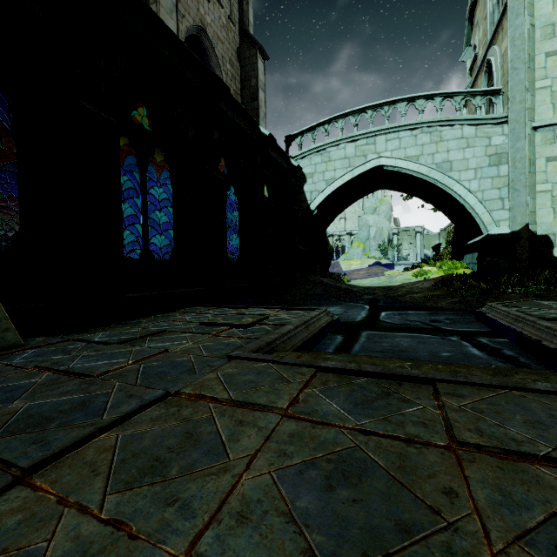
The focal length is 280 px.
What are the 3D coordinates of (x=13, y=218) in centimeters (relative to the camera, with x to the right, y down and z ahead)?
(-1804, -406, 1895)

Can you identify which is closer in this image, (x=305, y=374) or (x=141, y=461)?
(x=141, y=461)

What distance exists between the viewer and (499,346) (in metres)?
3.73

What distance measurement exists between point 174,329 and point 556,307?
647 cm

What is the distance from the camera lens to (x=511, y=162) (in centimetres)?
1020

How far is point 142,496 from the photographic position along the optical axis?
102 centimetres

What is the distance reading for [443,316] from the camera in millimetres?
6219

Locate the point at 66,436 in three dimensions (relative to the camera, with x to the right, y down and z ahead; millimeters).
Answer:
(-1025, 764, 1347)

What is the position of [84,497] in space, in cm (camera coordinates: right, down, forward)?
(-71, 80, 101)

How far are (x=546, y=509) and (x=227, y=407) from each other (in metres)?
1.39

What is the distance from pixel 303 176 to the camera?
13.6 m

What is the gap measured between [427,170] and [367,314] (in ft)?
27.1

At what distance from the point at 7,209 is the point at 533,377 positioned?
28.2 m

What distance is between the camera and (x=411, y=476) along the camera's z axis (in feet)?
3.53

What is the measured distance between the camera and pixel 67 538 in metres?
0.86

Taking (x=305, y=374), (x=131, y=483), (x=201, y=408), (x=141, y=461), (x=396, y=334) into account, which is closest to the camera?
(x=131, y=483)

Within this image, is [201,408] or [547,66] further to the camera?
[547,66]

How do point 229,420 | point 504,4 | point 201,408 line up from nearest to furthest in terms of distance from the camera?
1. point 229,420
2. point 201,408
3. point 504,4

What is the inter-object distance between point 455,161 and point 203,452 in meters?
13.6

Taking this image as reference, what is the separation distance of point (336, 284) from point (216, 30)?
12.8m

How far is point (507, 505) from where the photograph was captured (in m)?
0.93

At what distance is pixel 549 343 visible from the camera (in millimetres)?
3135
